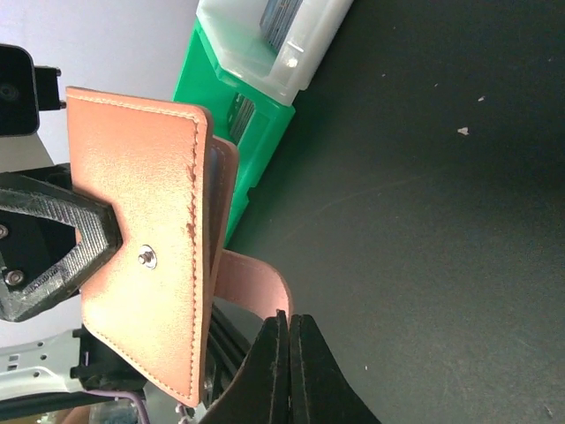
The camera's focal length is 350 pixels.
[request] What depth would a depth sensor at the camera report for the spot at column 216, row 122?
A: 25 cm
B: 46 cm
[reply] B
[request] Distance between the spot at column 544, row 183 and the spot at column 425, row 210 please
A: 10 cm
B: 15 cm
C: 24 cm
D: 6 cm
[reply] D
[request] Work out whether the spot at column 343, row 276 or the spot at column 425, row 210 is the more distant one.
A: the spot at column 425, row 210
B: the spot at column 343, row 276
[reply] B
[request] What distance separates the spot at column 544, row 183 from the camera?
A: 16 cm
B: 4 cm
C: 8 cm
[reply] A
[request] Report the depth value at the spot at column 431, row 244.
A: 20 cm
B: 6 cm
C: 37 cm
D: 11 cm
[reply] A
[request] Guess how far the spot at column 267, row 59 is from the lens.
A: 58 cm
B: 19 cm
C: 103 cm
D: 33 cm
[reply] D
